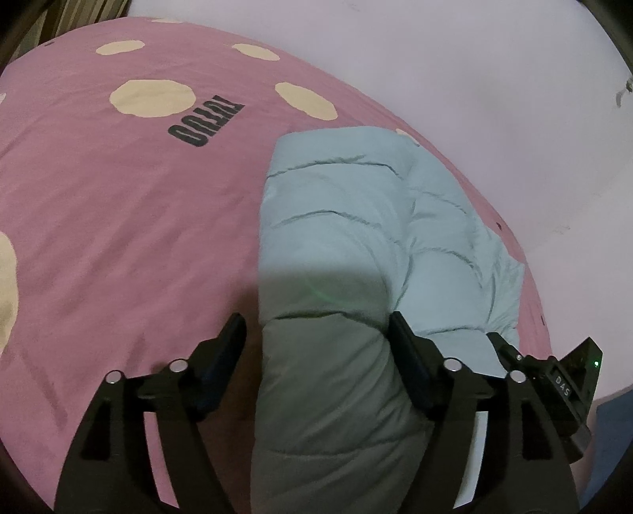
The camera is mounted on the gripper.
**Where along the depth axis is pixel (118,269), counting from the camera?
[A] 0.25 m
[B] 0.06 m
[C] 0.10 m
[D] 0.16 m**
[C]

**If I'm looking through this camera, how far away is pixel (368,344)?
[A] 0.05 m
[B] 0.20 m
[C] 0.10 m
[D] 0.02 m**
[C]

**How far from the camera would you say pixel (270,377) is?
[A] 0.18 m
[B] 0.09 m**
[B]

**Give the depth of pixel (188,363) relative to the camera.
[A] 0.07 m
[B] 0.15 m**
[A]

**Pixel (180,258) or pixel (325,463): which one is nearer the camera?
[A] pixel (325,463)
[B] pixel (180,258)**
[A]

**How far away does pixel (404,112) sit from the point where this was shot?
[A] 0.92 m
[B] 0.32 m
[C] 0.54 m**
[C]

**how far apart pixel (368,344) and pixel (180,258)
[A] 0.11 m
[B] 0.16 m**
[A]

